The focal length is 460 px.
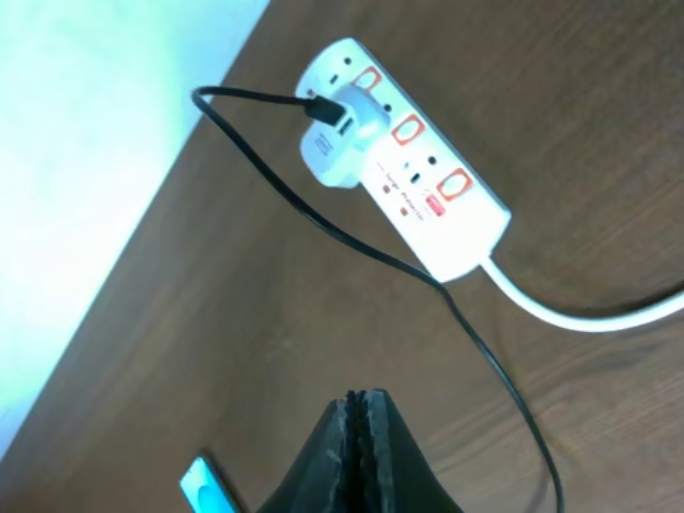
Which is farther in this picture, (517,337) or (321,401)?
(321,401)

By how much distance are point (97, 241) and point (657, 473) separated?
59.0 centimetres

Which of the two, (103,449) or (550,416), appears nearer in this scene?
(550,416)

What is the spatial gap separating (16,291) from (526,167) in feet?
1.901

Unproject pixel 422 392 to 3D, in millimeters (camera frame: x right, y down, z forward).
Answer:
(63, 106, 359)

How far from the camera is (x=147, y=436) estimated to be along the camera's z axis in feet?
1.961

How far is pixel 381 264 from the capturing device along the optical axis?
1.236ft

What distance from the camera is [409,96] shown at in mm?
355

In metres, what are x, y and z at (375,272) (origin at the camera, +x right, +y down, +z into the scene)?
(0.028, 0.014, 0.381)

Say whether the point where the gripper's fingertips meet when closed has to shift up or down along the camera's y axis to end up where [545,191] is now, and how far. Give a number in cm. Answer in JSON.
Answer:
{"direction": "up", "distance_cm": 7.7}

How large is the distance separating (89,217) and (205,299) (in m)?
0.165

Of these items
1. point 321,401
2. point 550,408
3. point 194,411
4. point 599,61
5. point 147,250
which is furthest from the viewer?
point 147,250

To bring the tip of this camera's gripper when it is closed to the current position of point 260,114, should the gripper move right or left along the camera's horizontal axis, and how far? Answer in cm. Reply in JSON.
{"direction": "left", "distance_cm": 8.3}

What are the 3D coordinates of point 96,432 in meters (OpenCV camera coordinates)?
(-0.356, 0.255, 0.679)

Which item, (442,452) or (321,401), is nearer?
(442,452)

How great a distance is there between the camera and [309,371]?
1.404 ft

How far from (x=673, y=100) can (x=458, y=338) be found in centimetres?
20.1

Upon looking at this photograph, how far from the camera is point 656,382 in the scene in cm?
26.7

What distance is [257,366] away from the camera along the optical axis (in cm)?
47.0

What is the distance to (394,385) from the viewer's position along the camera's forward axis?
375 millimetres

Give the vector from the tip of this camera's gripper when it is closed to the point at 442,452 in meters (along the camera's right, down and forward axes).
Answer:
(0.074, 0.116, 0.257)

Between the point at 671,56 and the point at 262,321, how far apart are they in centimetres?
38.3

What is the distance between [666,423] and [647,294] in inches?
3.04

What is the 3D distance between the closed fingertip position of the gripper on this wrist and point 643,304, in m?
0.249

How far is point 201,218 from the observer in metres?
0.512

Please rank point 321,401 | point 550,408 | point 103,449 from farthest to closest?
1. point 103,449
2. point 321,401
3. point 550,408

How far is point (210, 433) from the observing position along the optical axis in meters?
0.521
